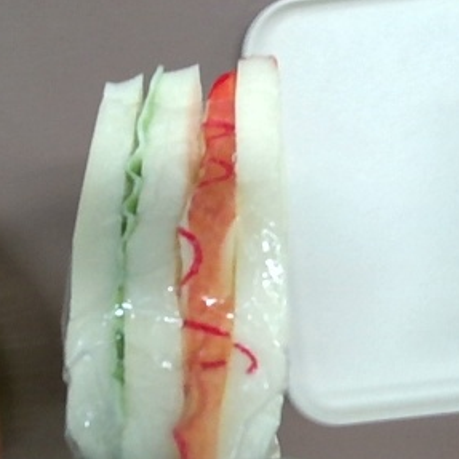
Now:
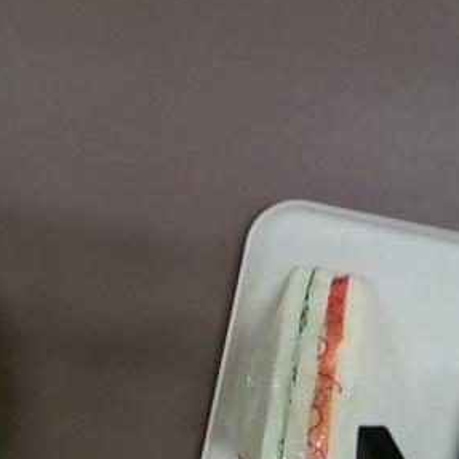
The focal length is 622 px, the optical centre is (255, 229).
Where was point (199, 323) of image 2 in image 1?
hidden
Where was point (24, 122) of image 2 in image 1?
out of view
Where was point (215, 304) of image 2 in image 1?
hidden
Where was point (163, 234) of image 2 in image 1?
hidden
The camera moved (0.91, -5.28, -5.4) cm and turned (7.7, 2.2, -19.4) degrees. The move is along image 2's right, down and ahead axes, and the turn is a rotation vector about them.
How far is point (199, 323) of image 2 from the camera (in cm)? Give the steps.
In image 1: hidden, so can't triangulate
Depth by eye ≈ 43.9 cm
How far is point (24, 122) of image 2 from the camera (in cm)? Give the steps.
In image 1: out of view, so can't triangulate
Depth by eye ≈ 43.2 cm
